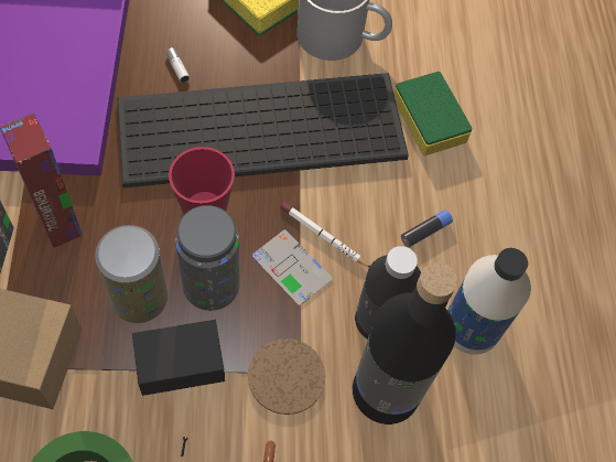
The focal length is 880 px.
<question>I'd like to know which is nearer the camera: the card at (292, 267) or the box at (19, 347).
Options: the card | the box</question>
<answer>the box</answer>
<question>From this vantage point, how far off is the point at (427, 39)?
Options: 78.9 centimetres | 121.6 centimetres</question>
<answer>121.6 centimetres</answer>
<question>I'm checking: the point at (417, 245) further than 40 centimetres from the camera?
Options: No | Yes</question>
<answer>Yes</answer>
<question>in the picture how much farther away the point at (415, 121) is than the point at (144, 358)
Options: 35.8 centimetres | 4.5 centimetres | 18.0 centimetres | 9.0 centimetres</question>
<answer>18.0 centimetres</answer>
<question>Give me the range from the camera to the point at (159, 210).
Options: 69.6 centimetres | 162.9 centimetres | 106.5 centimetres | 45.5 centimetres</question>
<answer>106.5 centimetres</answer>
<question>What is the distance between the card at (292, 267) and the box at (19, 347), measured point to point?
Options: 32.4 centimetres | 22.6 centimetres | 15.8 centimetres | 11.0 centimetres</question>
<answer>32.4 centimetres</answer>
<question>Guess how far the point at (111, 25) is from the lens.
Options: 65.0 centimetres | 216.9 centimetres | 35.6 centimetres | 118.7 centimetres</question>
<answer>118.7 centimetres</answer>
